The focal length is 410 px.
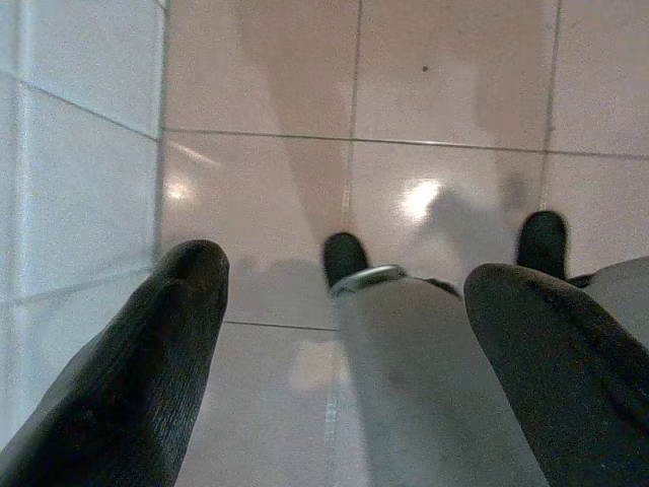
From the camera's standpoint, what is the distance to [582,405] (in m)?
0.065

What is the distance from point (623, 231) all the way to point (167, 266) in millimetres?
697

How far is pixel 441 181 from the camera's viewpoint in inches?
24.54

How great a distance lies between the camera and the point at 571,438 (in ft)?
0.222

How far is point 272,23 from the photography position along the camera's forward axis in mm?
614

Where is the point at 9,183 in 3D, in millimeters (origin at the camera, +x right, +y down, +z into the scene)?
(-315, -59, 406)

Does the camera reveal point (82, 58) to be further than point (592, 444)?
Yes

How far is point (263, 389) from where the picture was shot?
2.166ft

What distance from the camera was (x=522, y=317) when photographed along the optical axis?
0.080 meters

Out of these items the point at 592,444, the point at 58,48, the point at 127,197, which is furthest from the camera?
the point at 127,197

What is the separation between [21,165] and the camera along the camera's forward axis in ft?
1.366

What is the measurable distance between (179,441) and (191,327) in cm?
1.9

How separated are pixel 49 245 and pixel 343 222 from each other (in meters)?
0.380

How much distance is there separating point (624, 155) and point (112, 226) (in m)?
0.739

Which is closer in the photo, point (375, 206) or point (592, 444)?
point (592, 444)

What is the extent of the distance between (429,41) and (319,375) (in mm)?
534

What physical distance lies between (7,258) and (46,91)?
17.7 centimetres

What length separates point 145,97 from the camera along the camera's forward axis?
1.938 ft

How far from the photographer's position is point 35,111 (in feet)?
1.393

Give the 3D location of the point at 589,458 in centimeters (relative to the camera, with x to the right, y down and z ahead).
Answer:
(4.1, 3.4, 6.4)

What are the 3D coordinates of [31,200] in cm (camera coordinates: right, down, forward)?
(-31.2, -4.5, 43.2)

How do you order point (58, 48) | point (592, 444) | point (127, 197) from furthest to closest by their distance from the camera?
point (127, 197), point (58, 48), point (592, 444)
